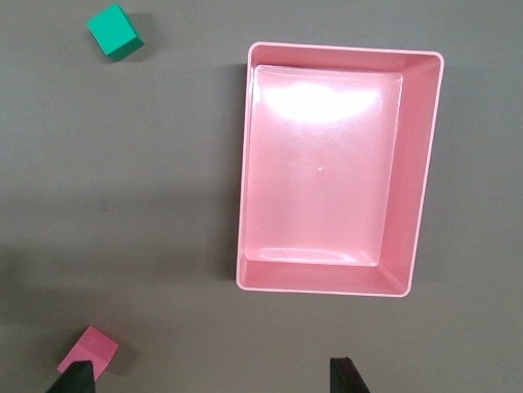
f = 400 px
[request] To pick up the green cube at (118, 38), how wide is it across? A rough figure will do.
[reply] 5cm.
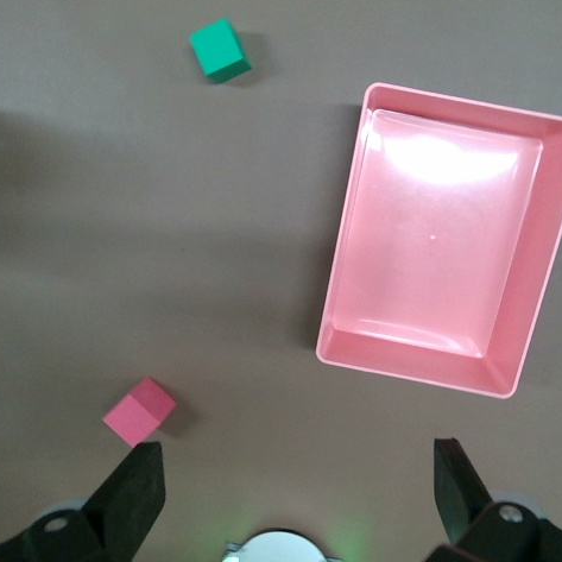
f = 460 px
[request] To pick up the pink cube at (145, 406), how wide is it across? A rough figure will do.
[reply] 8cm.
